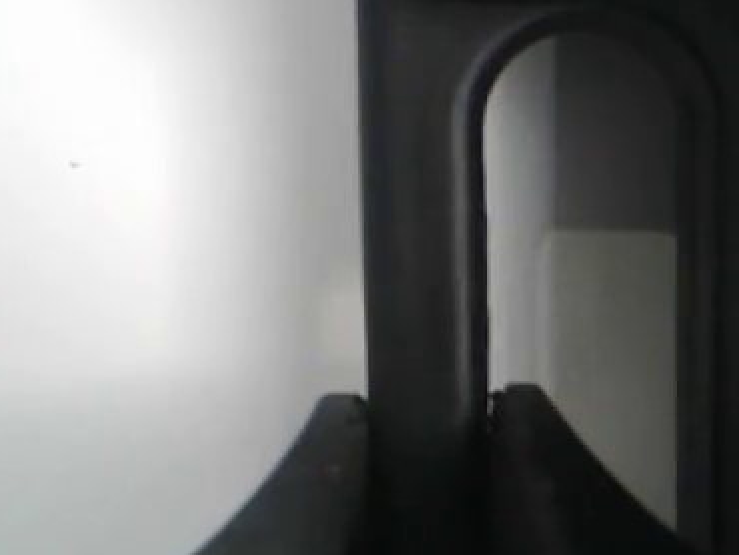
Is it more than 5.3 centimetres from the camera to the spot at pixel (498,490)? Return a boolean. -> true
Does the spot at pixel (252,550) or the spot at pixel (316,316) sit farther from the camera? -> the spot at pixel (316,316)
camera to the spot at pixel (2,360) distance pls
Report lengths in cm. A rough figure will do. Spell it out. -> sixteen centimetres
